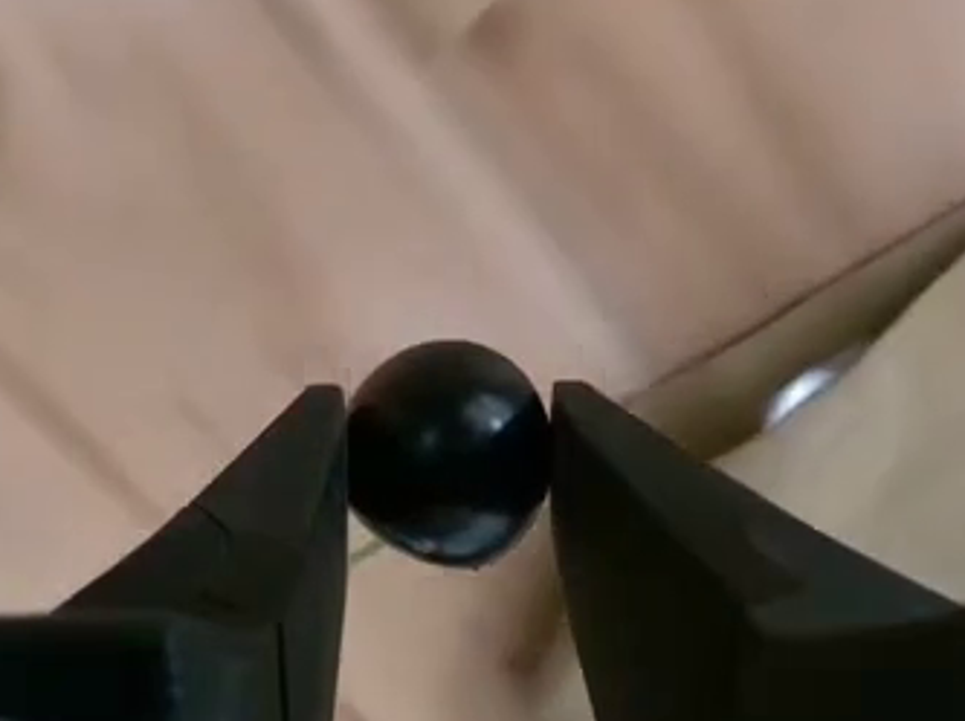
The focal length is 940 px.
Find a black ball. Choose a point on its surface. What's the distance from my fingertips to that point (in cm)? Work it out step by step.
Where the fingertips would meet: pixel (458, 427), depth ≈ 10.9 cm
Black ball: pixel (450, 424), depth ≈ 9.7 cm
Ahead = object depth − fingertip depth = 9.7 − 10.9 = -1.2 cm
Right of the fingertips ≈ -0.2 cm
Down from the fingertips ≈ -0.2 cm
Total distance = √(ahead² + right² + down²) = √((-1.2)² + (-0.2)² + (-0.2)²) = 1.2 cm
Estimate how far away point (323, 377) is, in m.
0.180
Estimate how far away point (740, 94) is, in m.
0.174
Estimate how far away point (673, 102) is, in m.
0.174
